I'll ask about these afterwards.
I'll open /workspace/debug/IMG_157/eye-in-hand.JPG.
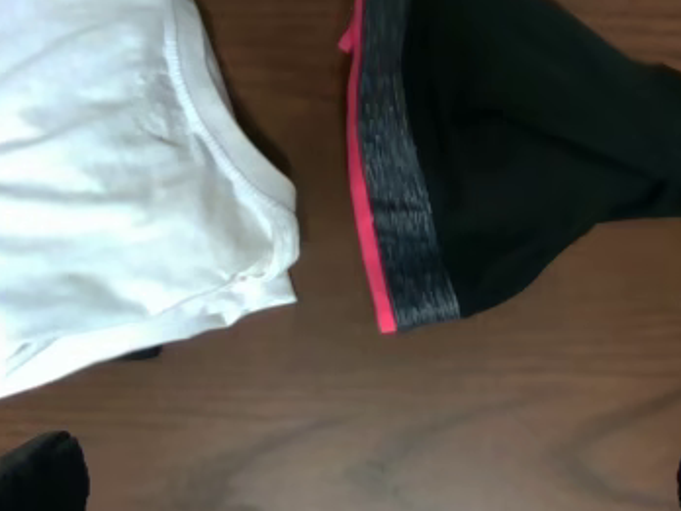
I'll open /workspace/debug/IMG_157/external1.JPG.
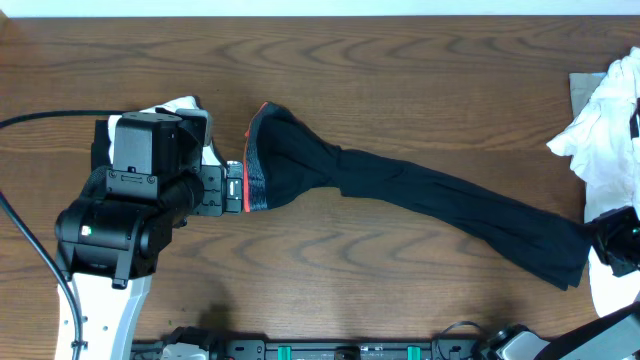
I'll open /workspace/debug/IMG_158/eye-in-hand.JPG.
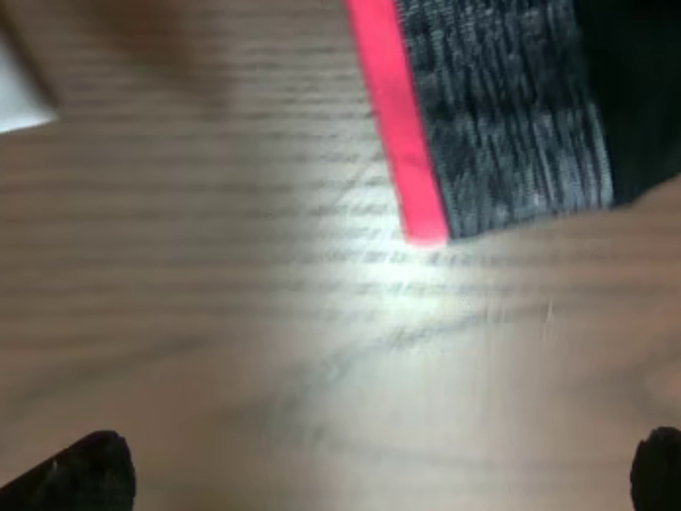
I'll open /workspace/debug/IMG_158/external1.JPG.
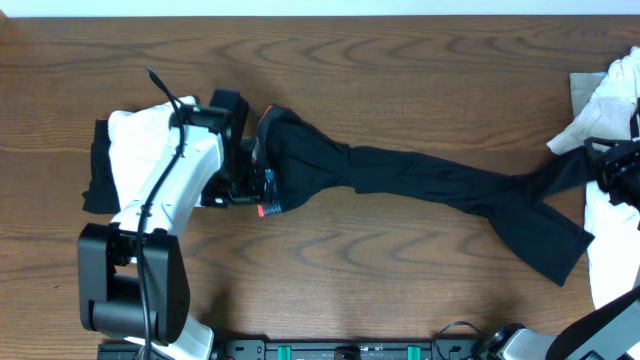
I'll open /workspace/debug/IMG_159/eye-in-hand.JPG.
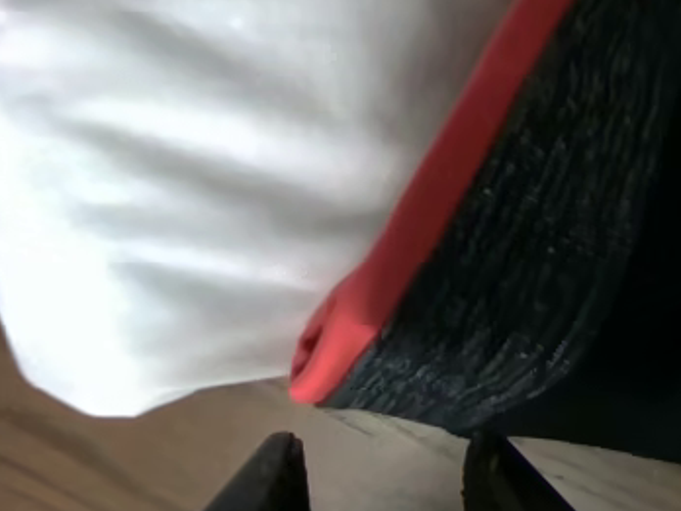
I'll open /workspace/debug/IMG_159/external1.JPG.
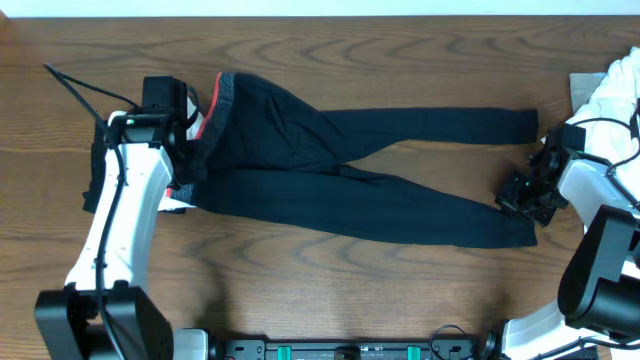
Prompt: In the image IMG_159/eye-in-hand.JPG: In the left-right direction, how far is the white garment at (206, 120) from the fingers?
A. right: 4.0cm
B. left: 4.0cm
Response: B.

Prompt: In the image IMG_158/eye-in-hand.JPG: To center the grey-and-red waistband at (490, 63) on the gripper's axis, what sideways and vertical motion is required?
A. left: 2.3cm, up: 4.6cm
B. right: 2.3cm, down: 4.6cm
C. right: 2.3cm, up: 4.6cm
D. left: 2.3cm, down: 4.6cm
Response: C.

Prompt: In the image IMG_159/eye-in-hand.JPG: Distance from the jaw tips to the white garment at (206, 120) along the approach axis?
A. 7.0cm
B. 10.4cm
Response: A.

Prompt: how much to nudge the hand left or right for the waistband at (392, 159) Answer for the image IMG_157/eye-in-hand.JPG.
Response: right: 0.4cm

